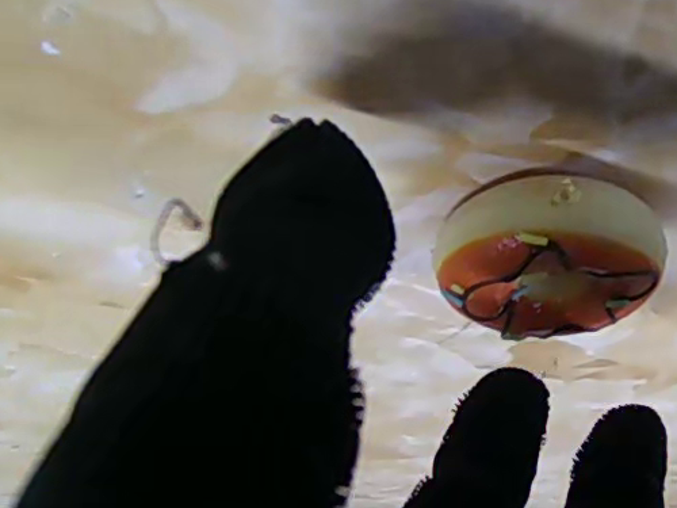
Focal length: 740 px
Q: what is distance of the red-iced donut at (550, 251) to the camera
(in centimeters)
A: 13.9 cm.
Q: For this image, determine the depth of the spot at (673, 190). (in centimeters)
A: 14.7 cm.
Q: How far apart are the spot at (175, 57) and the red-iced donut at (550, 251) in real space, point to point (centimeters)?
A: 7.4 cm.
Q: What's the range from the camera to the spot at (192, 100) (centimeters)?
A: 13.8 cm.
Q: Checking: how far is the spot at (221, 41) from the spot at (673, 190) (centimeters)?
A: 9.3 cm.
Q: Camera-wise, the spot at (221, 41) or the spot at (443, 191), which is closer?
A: The spot at (221, 41).
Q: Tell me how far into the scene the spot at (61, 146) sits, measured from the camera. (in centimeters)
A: 15.2 cm.
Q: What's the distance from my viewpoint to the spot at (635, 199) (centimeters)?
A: 14.1 cm.
